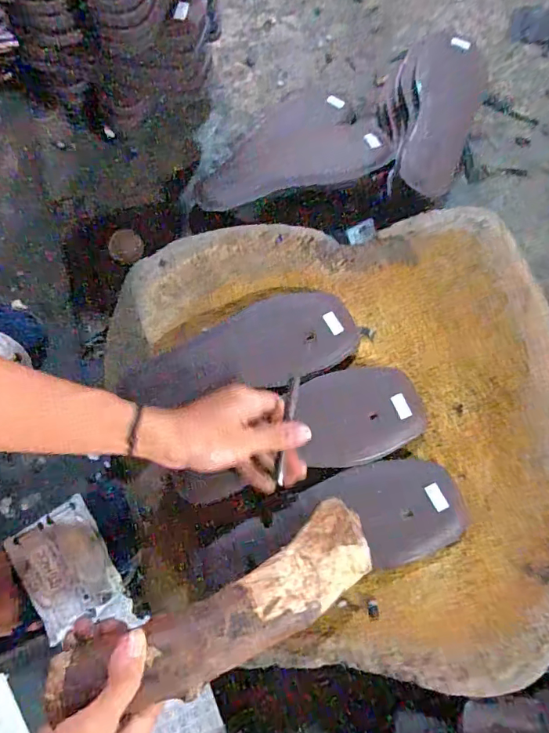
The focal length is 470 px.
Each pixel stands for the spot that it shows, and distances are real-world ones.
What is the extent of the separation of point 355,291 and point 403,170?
192 mm

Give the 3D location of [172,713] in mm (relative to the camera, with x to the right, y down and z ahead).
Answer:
(-100, 332, 454)

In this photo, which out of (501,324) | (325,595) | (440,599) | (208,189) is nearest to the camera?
(325,595)

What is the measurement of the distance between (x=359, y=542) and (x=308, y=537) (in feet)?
0.136

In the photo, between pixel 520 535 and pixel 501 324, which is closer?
pixel 520 535

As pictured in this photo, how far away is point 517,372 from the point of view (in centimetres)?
49.8

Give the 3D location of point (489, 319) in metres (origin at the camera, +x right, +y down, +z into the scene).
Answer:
(0.225, -0.052, 0.511)

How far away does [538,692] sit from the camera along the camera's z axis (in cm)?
44.6

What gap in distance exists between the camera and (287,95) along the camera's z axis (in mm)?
677

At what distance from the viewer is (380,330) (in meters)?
0.519

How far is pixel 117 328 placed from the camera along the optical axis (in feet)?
1.639

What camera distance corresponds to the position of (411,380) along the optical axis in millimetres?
498

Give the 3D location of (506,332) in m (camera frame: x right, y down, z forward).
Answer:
(0.241, -0.037, 0.508)

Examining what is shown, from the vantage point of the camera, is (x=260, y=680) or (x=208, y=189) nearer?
(x=260, y=680)

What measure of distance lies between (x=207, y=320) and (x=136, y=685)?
1.065 ft

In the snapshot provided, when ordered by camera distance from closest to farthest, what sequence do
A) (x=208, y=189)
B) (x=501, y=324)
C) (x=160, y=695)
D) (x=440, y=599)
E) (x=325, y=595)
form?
(x=160, y=695), (x=325, y=595), (x=440, y=599), (x=501, y=324), (x=208, y=189)

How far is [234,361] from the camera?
0.488m

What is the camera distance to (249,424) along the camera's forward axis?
1.309ft

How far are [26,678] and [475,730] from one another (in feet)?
1.373

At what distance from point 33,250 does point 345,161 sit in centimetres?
41.8

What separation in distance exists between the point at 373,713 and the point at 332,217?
0.550 metres

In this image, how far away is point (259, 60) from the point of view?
687 mm

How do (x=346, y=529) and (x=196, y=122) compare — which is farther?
(x=196, y=122)
